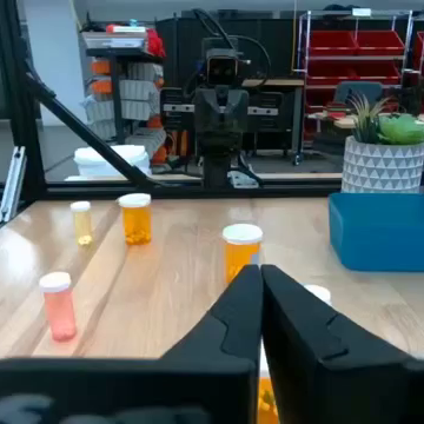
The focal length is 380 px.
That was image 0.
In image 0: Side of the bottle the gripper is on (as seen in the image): right
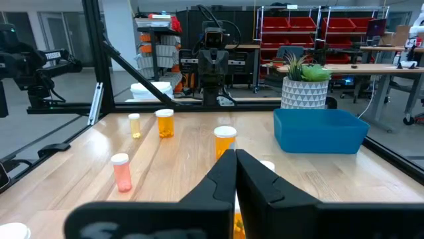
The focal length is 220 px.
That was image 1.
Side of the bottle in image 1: left.
